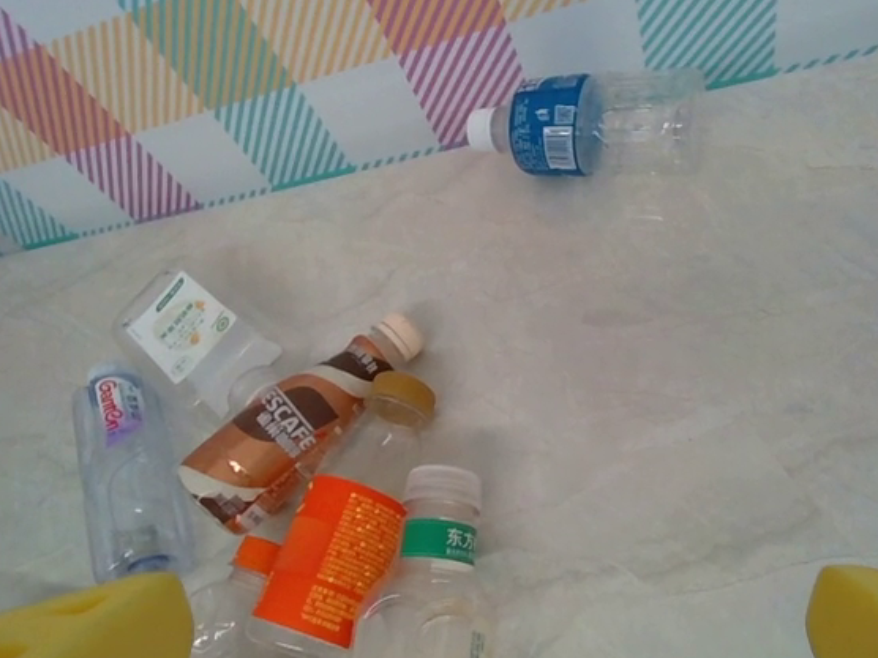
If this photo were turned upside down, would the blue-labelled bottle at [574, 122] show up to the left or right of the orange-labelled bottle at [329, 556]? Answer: left
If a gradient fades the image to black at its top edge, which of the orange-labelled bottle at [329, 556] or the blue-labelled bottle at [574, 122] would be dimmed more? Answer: the blue-labelled bottle
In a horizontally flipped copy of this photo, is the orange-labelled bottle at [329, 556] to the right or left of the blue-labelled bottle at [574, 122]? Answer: right
